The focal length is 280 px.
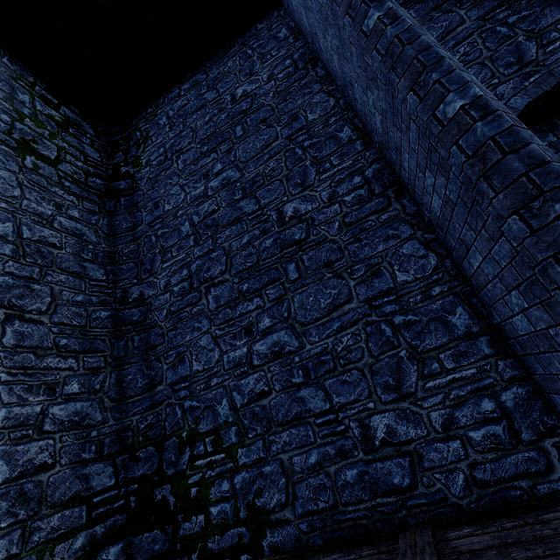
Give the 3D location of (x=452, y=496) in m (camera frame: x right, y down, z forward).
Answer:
(1.82, 2.28, 2.95)

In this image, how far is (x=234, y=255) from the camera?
5.01 m

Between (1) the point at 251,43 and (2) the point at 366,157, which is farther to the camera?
(1) the point at 251,43

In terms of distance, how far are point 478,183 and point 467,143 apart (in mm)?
339

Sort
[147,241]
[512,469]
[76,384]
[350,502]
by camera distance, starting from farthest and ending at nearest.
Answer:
[147,241] → [76,384] → [350,502] → [512,469]

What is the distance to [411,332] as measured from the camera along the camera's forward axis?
11.6 feet

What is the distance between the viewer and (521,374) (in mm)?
3016

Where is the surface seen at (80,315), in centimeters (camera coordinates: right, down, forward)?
(-350, 62, 493)

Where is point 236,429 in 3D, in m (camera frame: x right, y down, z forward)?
(-0.63, 2.16, 4.06)

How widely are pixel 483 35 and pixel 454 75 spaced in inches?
133

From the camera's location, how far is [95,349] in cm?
486

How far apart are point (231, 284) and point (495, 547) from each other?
13.8 ft

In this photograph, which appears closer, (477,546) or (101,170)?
(477,546)

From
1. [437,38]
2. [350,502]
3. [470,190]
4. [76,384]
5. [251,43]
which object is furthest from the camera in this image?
[251,43]

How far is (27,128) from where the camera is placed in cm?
563

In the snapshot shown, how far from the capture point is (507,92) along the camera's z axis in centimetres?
395

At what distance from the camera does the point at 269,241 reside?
15.7 feet

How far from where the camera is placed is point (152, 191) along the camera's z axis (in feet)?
21.3

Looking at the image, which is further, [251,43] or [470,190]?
[251,43]

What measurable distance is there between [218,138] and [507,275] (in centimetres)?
582

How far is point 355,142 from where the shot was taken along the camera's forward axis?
15.4ft

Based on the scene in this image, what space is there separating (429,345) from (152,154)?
7227 millimetres

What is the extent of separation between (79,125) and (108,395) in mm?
6698
